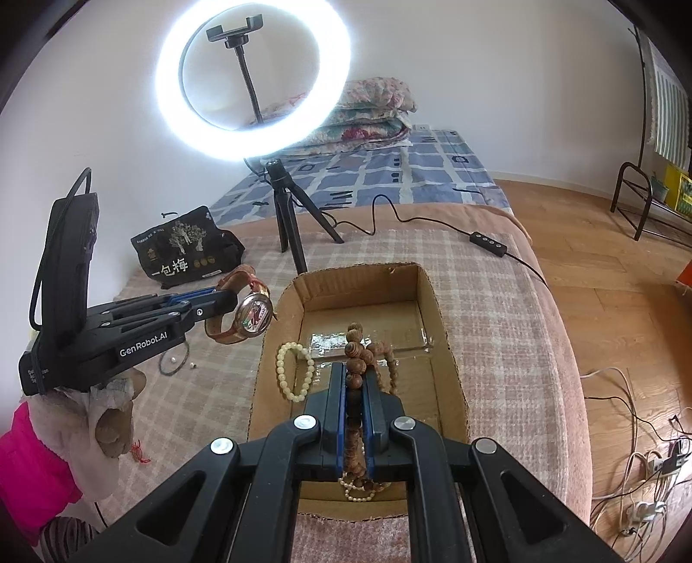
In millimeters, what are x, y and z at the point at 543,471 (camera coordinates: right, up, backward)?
(188, -163, -163)

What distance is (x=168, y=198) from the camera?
708 mm

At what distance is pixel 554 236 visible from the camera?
2.927 ft

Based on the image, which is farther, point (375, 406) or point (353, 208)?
point (353, 208)

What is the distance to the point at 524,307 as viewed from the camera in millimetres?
301

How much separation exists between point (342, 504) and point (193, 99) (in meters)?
1.228

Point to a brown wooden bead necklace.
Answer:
[358,346]

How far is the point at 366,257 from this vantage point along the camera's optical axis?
0.436m

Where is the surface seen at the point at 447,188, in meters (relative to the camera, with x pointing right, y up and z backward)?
(0.261, 0.293, -0.617)

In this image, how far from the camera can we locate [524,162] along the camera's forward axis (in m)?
1.206

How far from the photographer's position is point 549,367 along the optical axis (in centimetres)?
23.4

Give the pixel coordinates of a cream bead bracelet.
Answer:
[294, 368]

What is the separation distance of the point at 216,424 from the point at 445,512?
1.015 ft

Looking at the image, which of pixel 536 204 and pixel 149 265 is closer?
pixel 149 265

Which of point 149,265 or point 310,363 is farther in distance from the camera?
point 149,265

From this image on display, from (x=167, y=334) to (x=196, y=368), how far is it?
24.7cm

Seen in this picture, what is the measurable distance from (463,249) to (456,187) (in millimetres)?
318

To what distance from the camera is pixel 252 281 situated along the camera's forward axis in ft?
0.608

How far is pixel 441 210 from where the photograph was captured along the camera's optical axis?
50.7cm
